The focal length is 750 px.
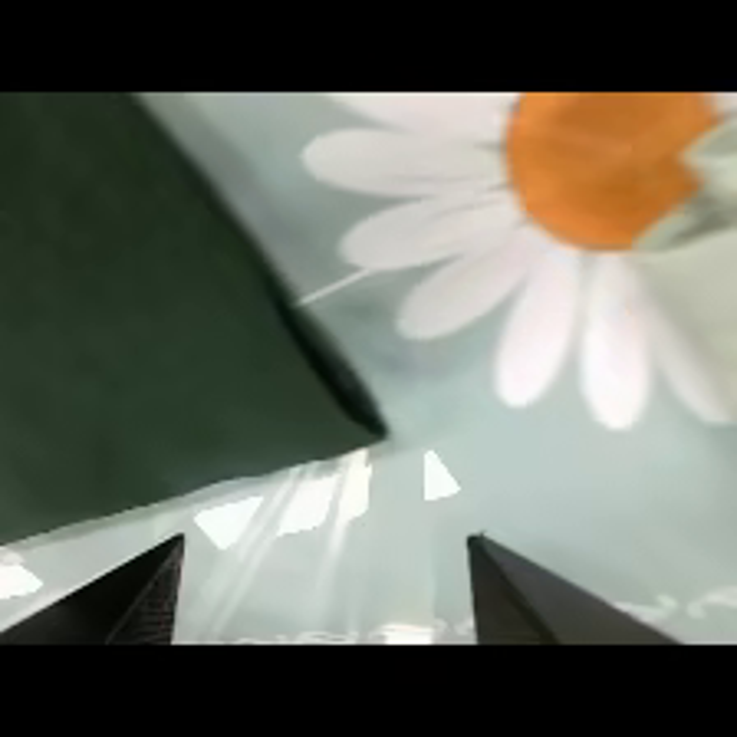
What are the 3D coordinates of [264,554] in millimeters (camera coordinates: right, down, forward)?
(-21, 54, 282)

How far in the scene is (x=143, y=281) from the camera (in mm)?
216

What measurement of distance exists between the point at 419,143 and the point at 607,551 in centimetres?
12.9

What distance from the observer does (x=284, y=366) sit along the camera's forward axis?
0.217 m

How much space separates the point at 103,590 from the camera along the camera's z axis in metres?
0.155

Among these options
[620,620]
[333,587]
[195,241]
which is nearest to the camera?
[620,620]

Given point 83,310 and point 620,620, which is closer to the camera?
point 620,620

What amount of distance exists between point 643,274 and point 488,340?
0.129 feet

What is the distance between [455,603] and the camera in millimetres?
260

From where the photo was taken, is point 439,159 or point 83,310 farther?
point 83,310

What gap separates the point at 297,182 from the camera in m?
0.179

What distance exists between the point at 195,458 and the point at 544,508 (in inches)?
4.57

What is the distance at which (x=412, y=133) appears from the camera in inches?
6.32

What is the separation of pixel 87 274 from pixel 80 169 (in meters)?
0.033

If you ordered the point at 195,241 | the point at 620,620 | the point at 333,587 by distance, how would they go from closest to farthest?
the point at 620,620
the point at 195,241
the point at 333,587

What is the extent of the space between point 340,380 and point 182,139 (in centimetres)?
7.5

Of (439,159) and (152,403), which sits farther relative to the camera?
(152,403)

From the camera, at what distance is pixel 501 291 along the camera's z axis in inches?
6.94

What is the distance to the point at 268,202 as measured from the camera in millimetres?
185

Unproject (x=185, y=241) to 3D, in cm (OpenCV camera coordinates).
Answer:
(-3.6, -4.5, 20.1)

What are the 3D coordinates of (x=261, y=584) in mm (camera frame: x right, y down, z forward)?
(-23, 69, 297)

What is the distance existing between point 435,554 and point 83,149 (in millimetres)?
160

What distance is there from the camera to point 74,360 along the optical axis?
248 millimetres
